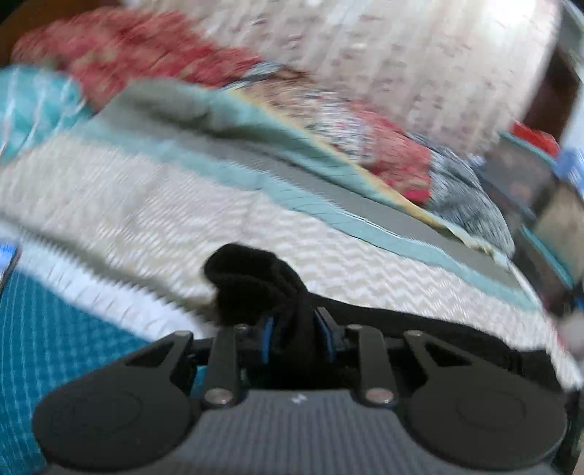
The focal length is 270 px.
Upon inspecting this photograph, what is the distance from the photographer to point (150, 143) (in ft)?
1.483

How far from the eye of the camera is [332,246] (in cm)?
42.2

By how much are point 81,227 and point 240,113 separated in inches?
18.67

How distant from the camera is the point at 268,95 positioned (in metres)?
0.669

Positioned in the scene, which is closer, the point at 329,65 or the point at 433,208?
the point at 433,208

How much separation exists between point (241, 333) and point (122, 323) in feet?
0.488

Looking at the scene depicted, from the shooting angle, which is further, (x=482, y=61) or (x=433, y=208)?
(x=482, y=61)

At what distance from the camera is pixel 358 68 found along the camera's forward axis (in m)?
1.074

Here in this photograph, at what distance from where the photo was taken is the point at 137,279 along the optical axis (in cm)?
21.5

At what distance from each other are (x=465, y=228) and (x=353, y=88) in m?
0.847

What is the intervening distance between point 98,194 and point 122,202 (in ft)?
0.145

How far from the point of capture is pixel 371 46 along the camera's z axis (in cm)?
99.5

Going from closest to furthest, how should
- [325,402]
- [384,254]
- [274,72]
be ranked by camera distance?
[325,402] < [384,254] < [274,72]

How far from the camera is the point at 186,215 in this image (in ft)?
1.053

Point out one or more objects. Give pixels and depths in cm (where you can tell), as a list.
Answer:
- beige chevron-print quilt panel (146, 205): 30.3 cm
- black knit fabric pants (256, 281)

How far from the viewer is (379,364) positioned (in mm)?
71

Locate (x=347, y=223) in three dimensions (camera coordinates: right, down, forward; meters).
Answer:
(0.092, -0.053, 0.516)

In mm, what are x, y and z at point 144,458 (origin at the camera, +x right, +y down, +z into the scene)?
(-31, 41, 35)
